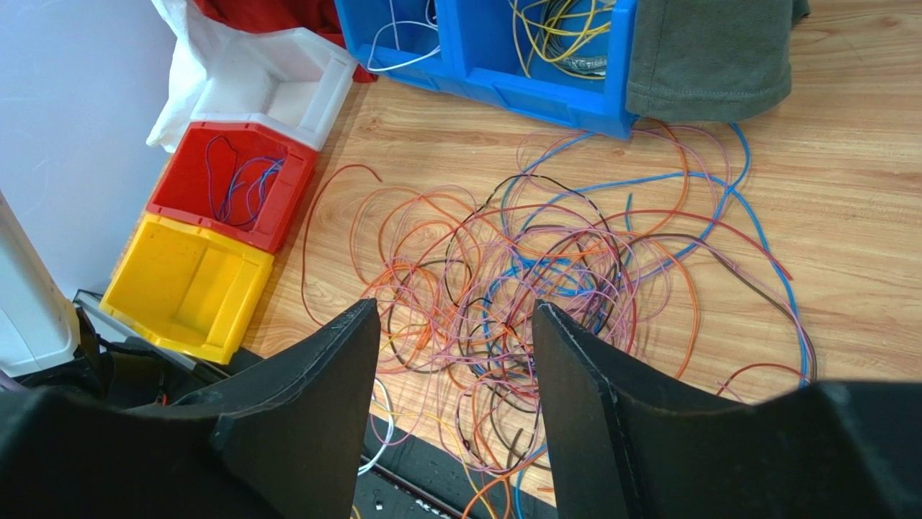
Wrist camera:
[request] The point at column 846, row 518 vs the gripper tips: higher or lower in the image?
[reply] lower
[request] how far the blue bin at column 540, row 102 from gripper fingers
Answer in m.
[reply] 0.260 m
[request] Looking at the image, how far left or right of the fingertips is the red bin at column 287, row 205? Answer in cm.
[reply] left by 17.8 cm
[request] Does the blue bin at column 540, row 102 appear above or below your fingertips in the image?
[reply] above
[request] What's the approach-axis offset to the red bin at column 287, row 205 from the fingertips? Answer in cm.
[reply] 27.3 cm
